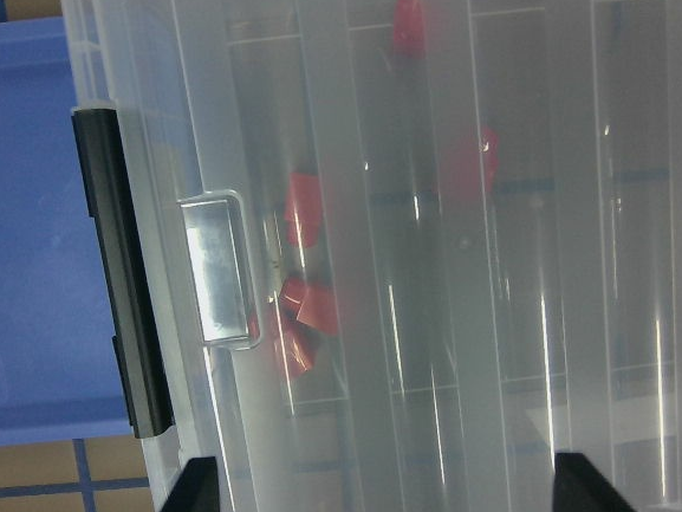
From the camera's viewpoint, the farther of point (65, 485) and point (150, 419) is point (65, 485).
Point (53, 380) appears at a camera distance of 47.5 cm.
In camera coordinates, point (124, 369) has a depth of 24.0 cm.
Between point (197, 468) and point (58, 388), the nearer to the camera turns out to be point (197, 468).
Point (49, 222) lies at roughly 45.5 cm from the camera.
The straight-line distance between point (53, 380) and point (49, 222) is 13.7 cm.
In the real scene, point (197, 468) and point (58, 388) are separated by 40.5 cm, point to point.
